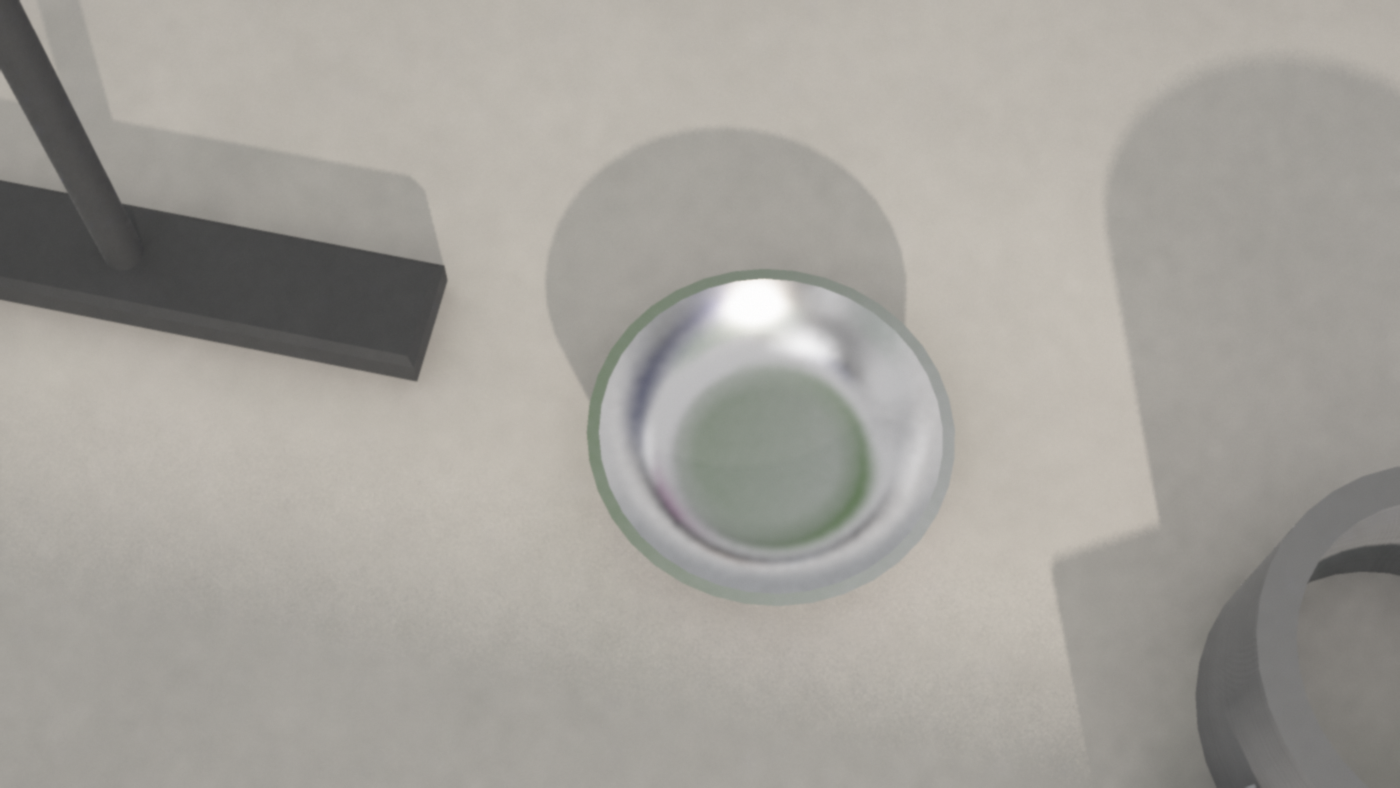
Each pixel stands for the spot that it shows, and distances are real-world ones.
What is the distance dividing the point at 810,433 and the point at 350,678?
0.417 ft

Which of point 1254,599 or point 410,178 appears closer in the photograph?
point 1254,599

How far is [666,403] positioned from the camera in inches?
17.99

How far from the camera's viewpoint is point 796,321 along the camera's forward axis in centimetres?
46.2

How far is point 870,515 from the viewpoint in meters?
0.44

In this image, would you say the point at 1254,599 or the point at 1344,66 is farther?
the point at 1344,66

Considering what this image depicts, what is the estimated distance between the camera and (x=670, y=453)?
452 mm

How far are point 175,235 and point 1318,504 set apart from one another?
286 millimetres

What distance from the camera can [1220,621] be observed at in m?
0.43

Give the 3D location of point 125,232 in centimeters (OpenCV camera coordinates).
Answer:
(-14.2, -4.0, 45.0)

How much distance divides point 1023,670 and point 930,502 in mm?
46

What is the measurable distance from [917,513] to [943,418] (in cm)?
2.5

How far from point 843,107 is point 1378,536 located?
181 millimetres

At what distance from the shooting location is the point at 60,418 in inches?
17.98

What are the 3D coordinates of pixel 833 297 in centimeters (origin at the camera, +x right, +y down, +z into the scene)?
(3.4, -2.4, 45.7)

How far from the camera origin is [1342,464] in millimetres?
460

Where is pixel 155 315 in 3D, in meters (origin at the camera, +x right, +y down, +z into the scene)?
(-0.137, -0.020, 0.458)

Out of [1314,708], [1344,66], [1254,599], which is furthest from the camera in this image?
[1344,66]

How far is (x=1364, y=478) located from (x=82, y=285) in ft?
1.02

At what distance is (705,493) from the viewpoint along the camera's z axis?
44.8 centimetres

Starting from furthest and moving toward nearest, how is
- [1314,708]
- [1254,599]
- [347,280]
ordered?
[347,280] → [1314,708] → [1254,599]

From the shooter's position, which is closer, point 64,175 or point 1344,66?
point 64,175

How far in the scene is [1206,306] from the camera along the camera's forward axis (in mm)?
479
